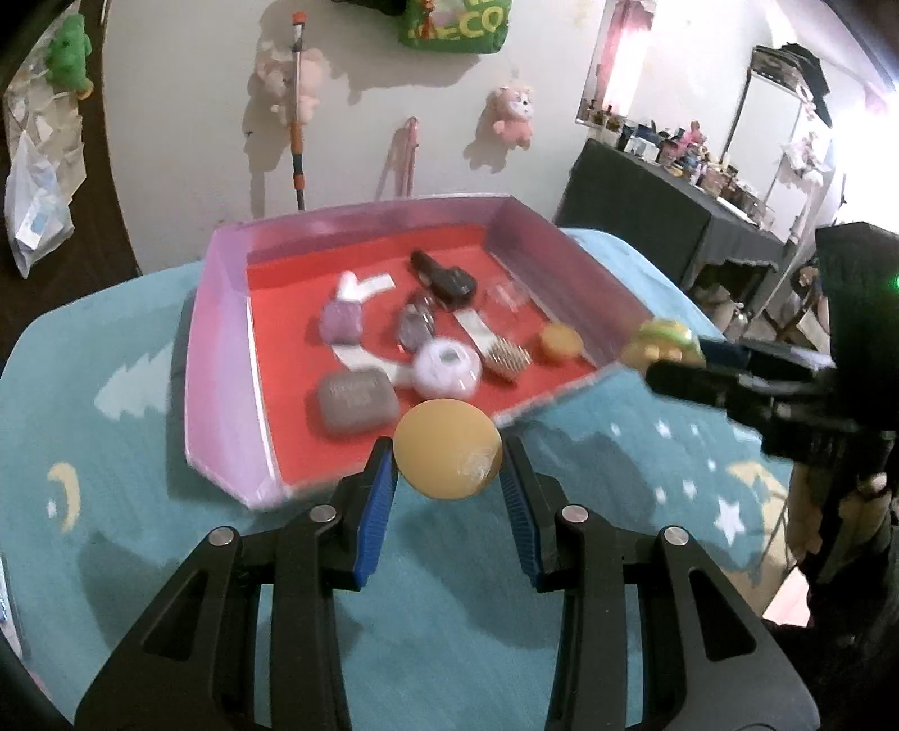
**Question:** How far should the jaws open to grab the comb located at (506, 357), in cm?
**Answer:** 3.1cm

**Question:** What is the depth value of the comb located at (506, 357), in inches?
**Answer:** 9.9in

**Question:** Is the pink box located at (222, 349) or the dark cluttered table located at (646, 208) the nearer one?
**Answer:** the pink box

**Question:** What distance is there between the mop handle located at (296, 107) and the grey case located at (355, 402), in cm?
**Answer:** 94.5cm

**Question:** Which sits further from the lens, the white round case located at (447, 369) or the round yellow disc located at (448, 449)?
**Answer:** the white round case

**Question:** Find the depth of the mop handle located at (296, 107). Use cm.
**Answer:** 70.4cm

